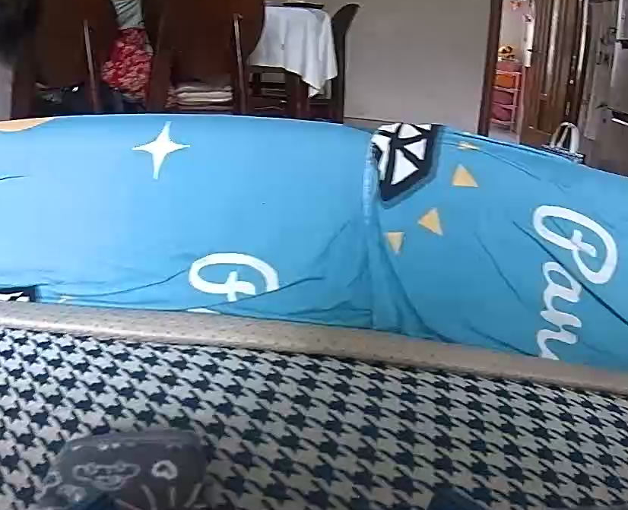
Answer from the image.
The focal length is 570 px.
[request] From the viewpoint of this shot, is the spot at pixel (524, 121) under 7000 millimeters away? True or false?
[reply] True.
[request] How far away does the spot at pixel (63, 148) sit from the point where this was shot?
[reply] 477 millimeters.
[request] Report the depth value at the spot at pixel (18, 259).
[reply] 485 millimeters.
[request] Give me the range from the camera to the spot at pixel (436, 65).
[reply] 3854 millimeters.
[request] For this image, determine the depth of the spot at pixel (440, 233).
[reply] 451 millimeters.
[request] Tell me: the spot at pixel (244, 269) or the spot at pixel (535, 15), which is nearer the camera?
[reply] The spot at pixel (244, 269).
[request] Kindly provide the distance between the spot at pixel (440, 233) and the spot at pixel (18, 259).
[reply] 380 millimeters.
